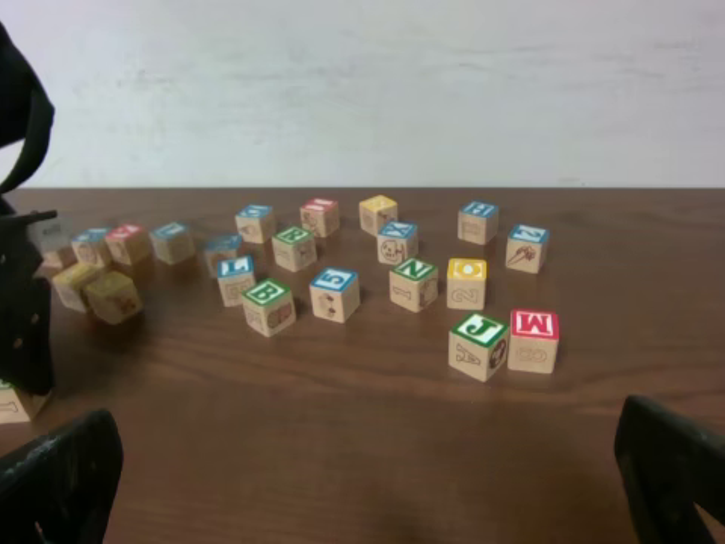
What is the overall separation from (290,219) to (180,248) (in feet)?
0.427

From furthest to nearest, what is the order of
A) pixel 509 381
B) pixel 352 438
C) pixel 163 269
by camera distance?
pixel 163 269 → pixel 509 381 → pixel 352 438

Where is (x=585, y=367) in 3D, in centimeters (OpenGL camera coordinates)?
(15.2, -6.5, -33.4)

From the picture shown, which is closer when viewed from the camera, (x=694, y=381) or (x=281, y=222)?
(x=694, y=381)

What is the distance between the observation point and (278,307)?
38.5cm

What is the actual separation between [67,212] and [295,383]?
0.476 metres

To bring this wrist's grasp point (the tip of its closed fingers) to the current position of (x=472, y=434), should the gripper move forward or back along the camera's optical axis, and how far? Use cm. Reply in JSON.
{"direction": "forward", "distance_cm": 20.0}

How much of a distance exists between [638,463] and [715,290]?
38.8cm

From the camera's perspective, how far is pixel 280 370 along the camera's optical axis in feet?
1.164

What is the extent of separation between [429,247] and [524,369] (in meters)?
0.183

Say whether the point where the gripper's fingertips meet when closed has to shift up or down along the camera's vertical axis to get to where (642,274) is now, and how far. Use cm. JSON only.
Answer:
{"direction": "up", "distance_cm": 3.2}

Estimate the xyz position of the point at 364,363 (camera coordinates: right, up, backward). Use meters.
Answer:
(0.002, -0.066, -0.354)

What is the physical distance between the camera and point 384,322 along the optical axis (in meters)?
0.392

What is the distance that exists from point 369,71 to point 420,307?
306mm

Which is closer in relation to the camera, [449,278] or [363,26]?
[449,278]

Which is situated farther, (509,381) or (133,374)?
(133,374)

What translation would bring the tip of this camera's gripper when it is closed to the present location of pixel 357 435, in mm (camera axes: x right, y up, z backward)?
(-2, -66, -206)

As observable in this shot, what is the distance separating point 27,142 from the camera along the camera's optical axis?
0.870 ft

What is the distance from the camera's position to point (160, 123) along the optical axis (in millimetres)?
638

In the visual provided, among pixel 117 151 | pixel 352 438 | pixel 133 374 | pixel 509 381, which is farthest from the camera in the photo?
pixel 117 151

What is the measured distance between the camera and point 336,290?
38.3 centimetres

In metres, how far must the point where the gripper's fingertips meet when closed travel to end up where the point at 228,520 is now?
0.205

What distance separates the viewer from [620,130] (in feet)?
1.796

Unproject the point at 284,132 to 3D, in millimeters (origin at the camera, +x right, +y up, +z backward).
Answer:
(-98, 176, -615)

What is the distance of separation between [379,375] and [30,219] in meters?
0.258

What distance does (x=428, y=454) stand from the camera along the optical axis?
286 millimetres

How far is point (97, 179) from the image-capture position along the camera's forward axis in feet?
2.304
